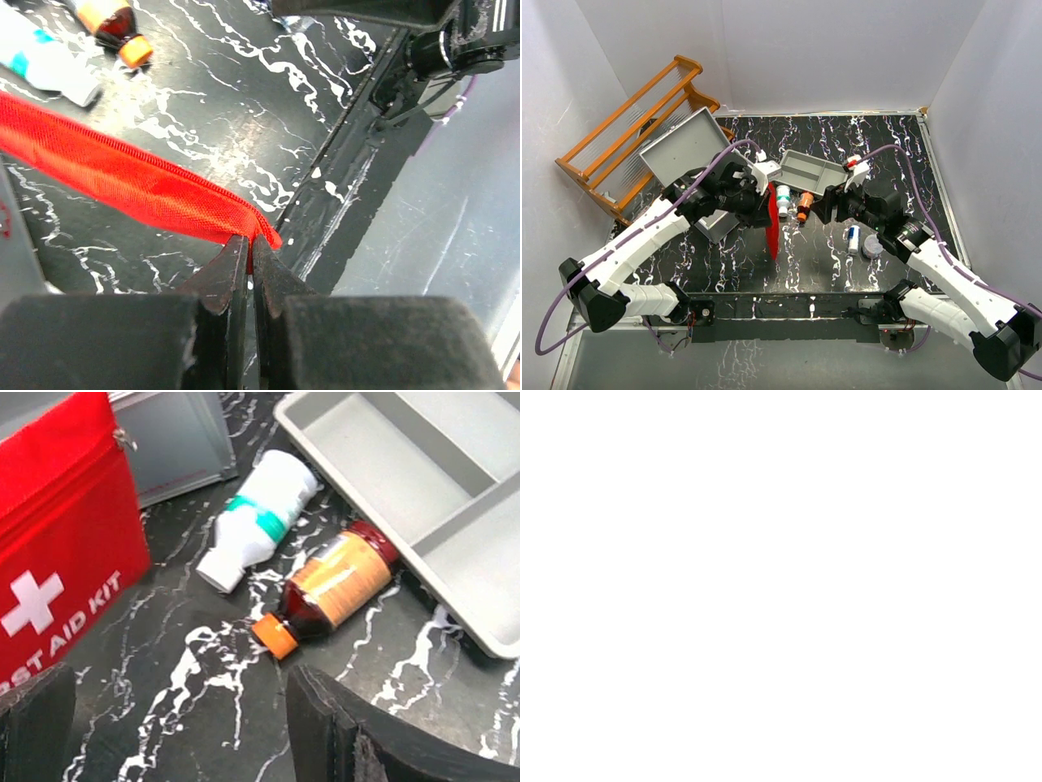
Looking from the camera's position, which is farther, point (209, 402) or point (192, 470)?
point (192, 470)

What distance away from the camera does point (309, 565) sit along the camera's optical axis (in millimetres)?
326

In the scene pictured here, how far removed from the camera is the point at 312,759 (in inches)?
4.61

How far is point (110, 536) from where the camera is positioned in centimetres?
27.3

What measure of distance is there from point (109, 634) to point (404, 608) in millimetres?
216

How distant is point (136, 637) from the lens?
376 millimetres

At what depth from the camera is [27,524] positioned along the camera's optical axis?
22.2 centimetres

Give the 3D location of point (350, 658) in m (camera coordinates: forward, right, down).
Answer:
(0.339, 0.059, 0.048)

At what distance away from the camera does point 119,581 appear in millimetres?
294

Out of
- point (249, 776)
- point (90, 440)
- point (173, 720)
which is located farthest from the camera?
point (173, 720)

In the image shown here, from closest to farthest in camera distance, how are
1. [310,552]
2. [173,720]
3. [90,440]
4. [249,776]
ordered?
1. [90,440]
2. [249,776]
3. [173,720]
4. [310,552]

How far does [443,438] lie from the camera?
34.8 centimetres

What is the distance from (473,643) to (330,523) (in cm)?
12.5

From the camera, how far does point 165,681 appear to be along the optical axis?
359 mm

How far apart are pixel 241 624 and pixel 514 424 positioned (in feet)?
0.766

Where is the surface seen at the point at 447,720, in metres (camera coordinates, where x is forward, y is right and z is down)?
(0.315, 0.113, 0.082)

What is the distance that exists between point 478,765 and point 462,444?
34.6cm

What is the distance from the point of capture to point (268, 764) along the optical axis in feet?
1.068

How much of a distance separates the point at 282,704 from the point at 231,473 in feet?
0.598

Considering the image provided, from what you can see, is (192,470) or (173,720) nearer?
(173,720)

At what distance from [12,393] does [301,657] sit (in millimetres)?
355

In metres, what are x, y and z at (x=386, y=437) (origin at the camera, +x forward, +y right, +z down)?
(0.389, 0.092, -0.110)

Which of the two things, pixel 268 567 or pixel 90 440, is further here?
pixel 268 567
